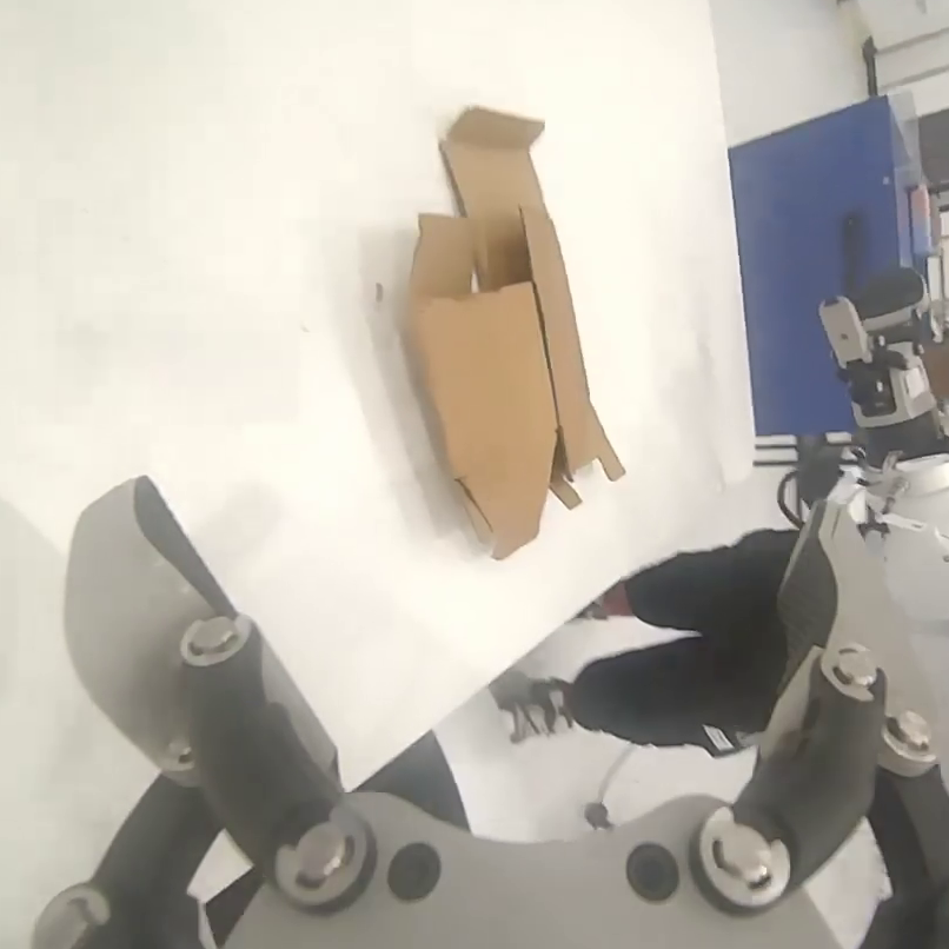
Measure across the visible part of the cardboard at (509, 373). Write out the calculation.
Actual size ~ 20.8 cm
Endpoints: (452, 125), (542, 510)
Size in the image = sqrt((542 - 452)**2 + (510 - 125)**2) = 395 px
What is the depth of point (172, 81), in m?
0.19
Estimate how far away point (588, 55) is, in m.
0.40
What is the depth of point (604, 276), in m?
0.41
